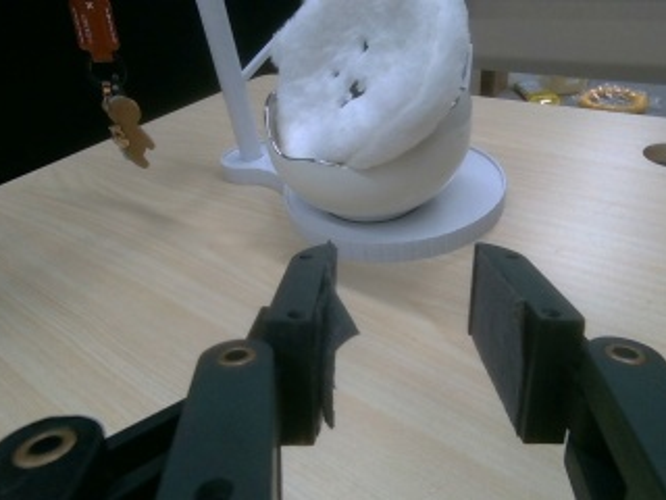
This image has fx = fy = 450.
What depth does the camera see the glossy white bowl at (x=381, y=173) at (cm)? ~25.0 cm
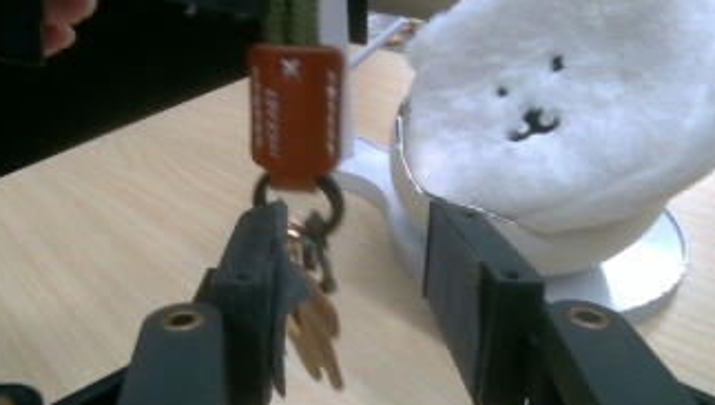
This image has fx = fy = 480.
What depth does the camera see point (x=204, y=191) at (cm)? ~36.1 cm
